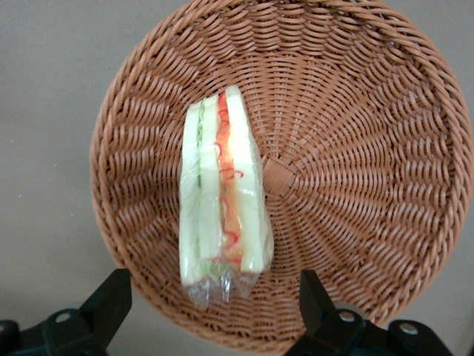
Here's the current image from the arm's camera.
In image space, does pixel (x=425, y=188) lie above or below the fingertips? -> above
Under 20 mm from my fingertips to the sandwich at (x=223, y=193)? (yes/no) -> no
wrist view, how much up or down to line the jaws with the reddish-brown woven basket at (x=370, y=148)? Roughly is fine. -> up: 66 mm
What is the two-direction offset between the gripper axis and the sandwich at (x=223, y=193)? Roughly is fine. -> right: 3 mm and up: 44 mm
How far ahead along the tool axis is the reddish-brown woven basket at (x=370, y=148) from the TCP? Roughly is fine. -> 100 mm
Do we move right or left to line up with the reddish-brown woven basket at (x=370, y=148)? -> right
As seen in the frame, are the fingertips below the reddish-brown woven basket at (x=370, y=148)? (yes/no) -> yes
